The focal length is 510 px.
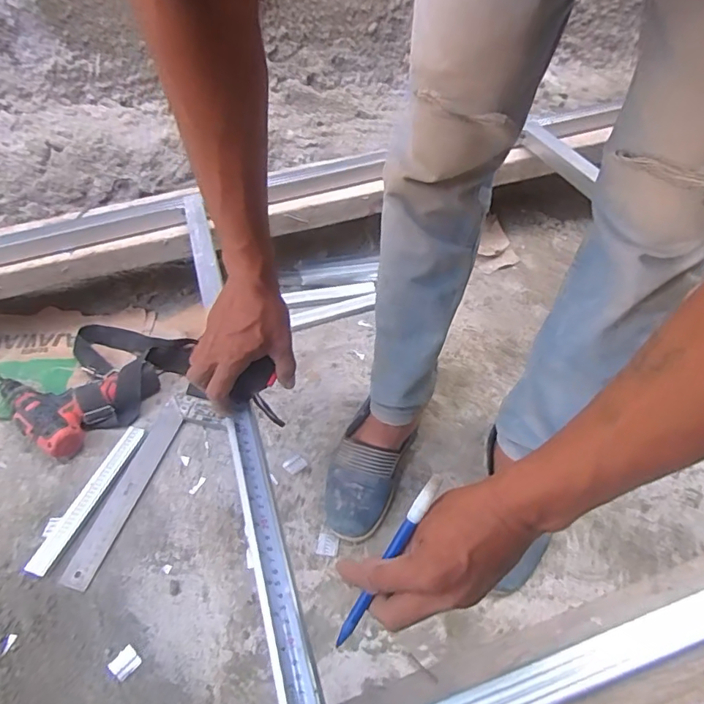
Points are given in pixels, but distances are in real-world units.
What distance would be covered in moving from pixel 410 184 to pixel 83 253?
0.562 m

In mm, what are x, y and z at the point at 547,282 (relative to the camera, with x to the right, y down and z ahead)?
(392, -141, 1020)

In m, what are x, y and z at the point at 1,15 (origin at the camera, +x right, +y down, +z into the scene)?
(-0.512, -0.490, 0.739)

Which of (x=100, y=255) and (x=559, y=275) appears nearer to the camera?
(x=100, y=255)

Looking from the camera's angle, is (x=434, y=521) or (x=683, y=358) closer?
(x=683, y=358)

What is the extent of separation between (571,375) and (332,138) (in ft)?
2.107

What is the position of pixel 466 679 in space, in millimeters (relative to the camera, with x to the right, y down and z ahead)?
(91, 259, 401)

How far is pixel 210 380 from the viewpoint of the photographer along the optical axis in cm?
49.9

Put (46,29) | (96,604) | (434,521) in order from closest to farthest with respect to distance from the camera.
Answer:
(434,521) → (96,604) → (46,29)

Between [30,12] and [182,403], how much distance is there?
62.0cm

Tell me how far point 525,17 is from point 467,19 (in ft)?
0.159

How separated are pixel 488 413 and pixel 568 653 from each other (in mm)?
448

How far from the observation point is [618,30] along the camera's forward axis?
1.068 meters

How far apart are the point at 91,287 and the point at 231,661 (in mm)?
709

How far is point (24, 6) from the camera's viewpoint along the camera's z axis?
74.0 centimetres

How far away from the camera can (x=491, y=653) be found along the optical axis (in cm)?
41.8

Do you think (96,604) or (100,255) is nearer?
(96,604)

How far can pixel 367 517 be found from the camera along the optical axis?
68.8cm

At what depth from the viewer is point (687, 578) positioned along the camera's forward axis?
435 millimetres

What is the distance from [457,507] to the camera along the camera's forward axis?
1.138ft

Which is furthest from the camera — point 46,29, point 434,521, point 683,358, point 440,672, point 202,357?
point 46,29

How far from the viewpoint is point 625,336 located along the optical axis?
52.2 cm

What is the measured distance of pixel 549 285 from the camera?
1.018 metres
